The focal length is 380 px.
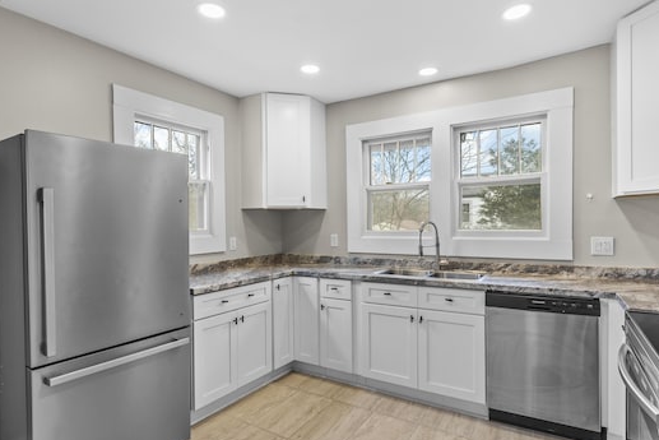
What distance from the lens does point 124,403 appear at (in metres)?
1.88

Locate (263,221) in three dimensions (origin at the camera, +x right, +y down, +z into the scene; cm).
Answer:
(-67, 2, 380)

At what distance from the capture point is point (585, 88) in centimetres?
263

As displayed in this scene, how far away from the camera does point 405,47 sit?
2.58 meters

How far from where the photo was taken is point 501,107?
292cm

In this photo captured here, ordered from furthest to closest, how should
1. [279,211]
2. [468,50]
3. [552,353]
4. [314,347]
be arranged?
[279,211]
[314,347]
[468,50]
[552,353]

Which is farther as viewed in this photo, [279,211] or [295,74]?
[279,211]

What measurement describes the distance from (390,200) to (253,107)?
153 cm

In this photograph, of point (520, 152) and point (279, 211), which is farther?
point (279, 211)

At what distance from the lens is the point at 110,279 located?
183 cm

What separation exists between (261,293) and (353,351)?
2.76 feet

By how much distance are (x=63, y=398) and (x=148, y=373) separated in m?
0.39

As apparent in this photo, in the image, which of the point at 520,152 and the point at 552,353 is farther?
the point at 520,152

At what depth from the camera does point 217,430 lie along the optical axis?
2344 millimetres

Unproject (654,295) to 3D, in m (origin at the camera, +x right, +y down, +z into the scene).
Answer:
(1.67, 0.39, 1.93)

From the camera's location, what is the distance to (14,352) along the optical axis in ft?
5.54

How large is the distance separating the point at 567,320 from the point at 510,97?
168 cm

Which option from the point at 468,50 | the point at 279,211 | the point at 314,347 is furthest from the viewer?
the point at 279,211

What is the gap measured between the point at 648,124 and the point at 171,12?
2702mm

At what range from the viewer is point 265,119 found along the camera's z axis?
3.42 m

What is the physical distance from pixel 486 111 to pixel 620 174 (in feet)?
3.44

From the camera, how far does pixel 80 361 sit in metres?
1.72

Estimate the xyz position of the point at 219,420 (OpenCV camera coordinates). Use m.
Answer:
(-0.73, 1.33, 2.47)
